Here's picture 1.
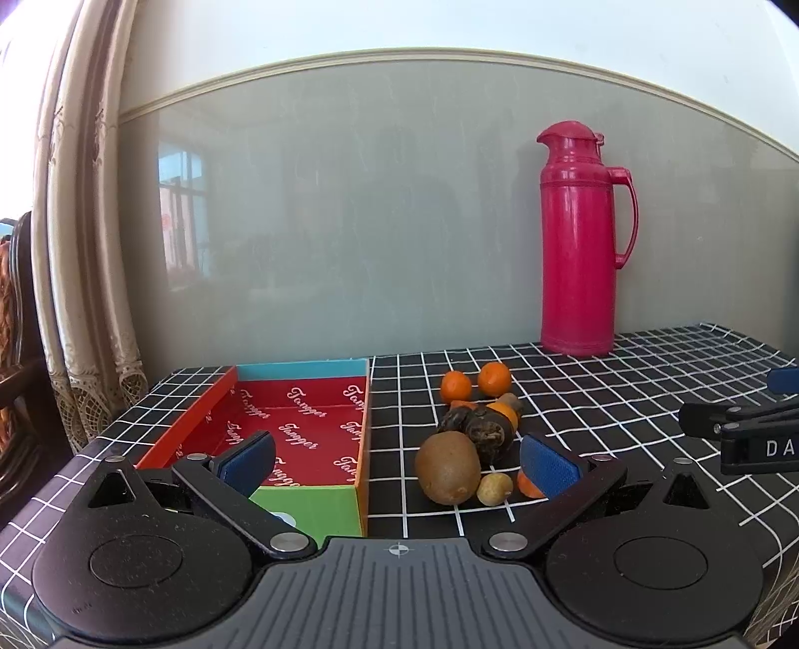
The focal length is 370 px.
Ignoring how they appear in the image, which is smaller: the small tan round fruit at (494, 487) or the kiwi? The small tan round fruit.
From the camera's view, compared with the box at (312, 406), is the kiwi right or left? Right.
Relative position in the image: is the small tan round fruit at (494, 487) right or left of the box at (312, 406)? Right.
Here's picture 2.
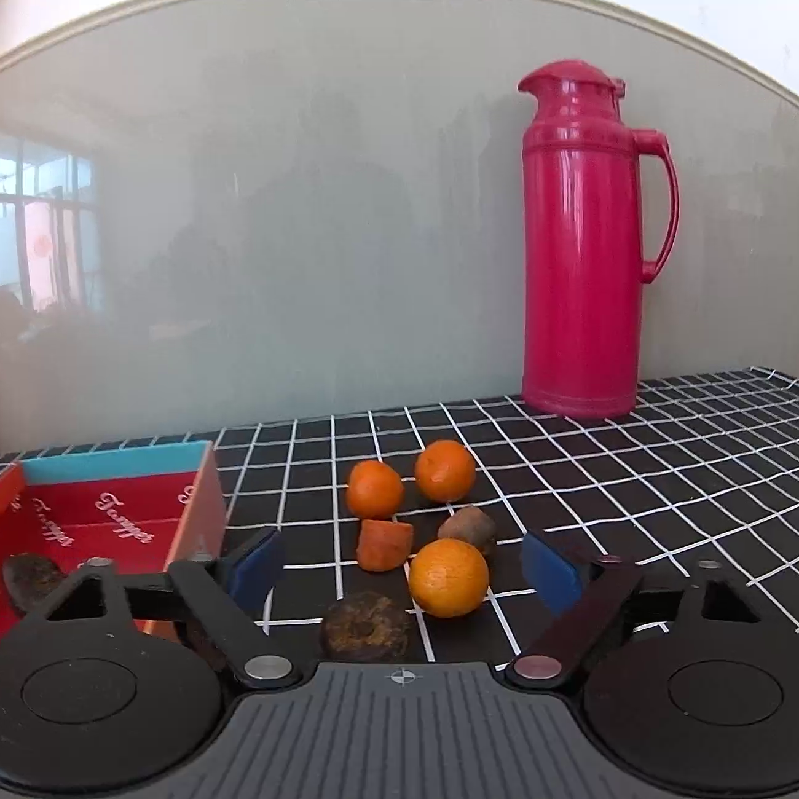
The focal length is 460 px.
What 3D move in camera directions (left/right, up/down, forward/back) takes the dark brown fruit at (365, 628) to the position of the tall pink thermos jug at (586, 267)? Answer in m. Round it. Right 0.20 m, then up 0.24 m, then forward 0.23 m.
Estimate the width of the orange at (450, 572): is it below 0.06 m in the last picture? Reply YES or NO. YES.
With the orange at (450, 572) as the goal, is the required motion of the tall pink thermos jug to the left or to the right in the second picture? Left.
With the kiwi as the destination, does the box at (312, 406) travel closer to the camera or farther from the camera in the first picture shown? Closer.
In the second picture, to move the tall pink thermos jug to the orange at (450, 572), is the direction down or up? Down.
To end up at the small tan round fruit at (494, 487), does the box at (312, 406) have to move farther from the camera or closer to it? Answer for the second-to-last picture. Closer.
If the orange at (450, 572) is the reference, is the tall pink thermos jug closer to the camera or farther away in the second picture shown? Farther.
